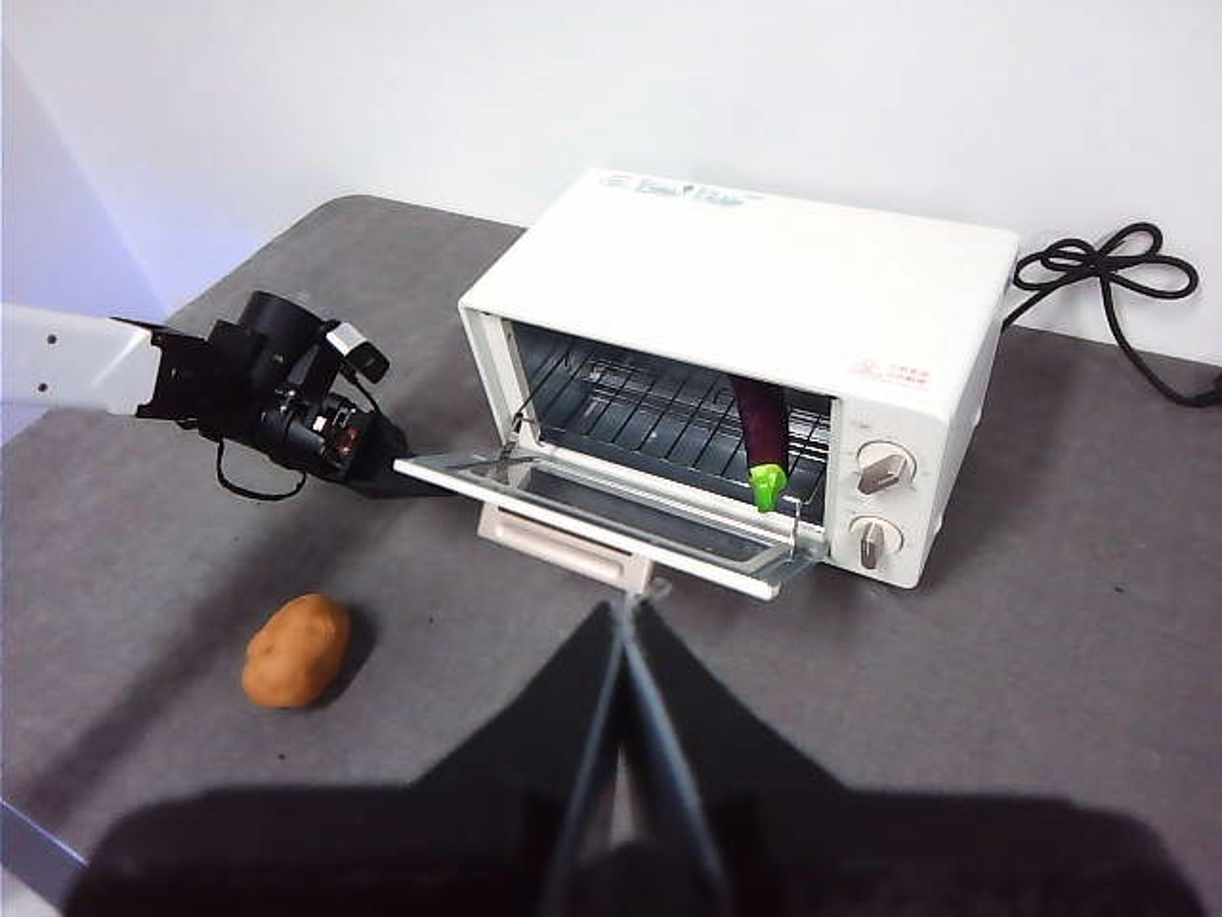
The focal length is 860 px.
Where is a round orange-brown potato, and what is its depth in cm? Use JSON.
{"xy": [296, 652], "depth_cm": 62.1}
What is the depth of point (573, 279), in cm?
64.7
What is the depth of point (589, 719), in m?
0.092
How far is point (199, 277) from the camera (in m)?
1.525
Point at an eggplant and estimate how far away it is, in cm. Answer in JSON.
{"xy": [762, 426], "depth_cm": 60.9}
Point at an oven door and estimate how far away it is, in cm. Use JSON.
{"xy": [611, 501], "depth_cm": 72.4}
